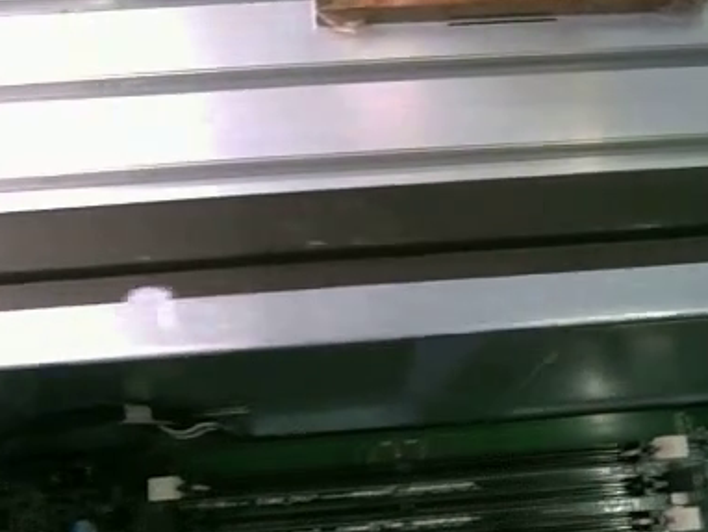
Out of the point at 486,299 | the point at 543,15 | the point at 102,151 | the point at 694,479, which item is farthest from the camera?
the point at 543,15

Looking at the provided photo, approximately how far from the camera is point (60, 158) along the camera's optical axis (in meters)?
0.277

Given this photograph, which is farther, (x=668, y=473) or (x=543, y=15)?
(x=543, y=15)

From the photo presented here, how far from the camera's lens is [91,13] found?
30.4cm

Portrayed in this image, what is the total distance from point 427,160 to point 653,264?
19.6 centimetres

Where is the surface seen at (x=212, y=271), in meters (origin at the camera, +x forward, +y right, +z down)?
(0.086, -0.016, 0.001)

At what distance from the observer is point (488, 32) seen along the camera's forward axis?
30.3 centimetres

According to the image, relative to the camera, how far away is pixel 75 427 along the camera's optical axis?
17.8cm

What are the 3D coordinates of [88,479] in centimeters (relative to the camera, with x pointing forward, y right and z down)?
(22.2, -8.2, 6.6)

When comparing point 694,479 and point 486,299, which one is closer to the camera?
point 486,299

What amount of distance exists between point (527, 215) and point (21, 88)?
25.7 cm

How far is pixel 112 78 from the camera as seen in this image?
0.292m

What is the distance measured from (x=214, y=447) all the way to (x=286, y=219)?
15.6 cm

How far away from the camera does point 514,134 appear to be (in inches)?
11.16

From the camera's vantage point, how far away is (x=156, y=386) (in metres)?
0.167

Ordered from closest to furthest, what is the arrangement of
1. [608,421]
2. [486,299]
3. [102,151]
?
[486,299] → [608,421] → [102,151]

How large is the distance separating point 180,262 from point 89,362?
15 mm

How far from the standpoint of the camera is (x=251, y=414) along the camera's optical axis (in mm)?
204

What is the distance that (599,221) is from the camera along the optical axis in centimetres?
8.8

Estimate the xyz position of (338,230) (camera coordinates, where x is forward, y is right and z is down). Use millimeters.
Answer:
(87, -2, -4)

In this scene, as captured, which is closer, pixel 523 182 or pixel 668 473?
pixel 523 182

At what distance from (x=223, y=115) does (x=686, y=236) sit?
8.81 inches

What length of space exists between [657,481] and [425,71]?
0.573 feet
